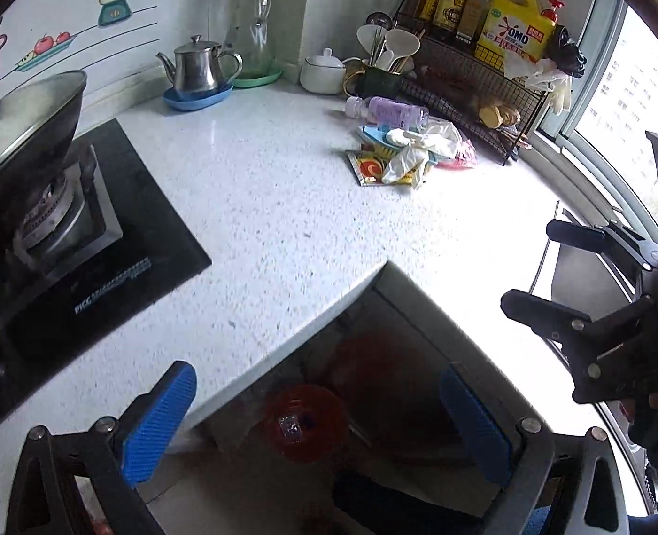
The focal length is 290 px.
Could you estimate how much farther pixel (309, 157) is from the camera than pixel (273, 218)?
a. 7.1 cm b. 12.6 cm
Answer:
a
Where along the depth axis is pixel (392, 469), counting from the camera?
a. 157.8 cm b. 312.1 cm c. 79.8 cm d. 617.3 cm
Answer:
c
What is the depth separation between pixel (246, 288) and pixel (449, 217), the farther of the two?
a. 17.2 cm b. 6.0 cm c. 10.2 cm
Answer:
c
